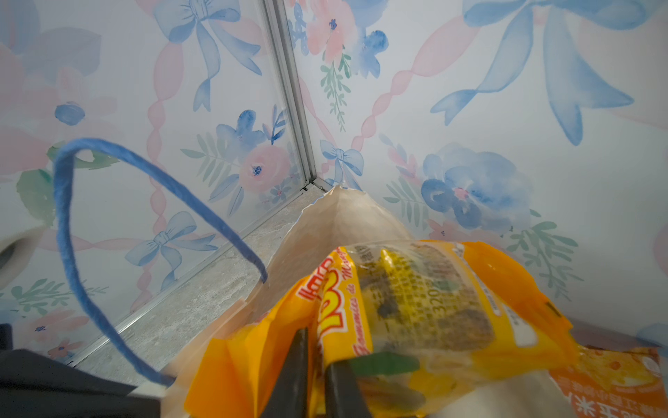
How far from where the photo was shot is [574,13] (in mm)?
199

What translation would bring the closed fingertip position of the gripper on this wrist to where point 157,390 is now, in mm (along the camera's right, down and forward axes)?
(-95, 48, 41)

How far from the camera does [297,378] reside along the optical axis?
6.8 centimetres

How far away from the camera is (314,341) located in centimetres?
8.3

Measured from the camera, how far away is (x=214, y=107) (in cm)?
46.1

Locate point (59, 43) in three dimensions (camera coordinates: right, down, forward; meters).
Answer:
(-0.332, -0.198, 0.298)

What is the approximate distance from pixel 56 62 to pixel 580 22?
22.58 inches

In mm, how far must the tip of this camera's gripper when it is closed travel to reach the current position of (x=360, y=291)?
26

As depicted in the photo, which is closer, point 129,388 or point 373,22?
point 129,388

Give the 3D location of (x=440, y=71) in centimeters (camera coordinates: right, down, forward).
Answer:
(15.7, -16.5, 30.1)

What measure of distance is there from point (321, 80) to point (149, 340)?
576mm

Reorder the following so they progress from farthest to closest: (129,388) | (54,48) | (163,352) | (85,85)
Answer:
(163,352) > (85,85) > (54,48) > (129,388)

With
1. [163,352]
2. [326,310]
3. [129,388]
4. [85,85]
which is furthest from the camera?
[163,352]

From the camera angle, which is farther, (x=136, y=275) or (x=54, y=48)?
(x=136, y=275)

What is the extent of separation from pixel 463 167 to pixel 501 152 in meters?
0.05

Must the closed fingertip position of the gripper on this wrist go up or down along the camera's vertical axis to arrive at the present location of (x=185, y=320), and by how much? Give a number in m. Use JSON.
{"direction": "down", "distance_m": 0.150}

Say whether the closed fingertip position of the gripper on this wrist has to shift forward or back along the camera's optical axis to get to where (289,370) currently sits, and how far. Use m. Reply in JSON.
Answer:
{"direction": "back", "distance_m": 0.024}

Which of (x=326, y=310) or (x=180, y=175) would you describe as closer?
(x=326, y=310)

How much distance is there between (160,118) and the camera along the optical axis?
1.339ft

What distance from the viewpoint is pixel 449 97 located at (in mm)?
310

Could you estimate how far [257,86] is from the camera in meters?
0.51

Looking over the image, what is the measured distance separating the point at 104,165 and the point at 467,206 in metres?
0.59

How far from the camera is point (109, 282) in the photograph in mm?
460

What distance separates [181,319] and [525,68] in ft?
2.04

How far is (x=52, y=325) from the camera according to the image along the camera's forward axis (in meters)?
0.43

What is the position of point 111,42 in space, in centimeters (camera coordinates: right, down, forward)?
(-29.3, -22.0, 33.0)

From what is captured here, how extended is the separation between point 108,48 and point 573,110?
57.1 cm
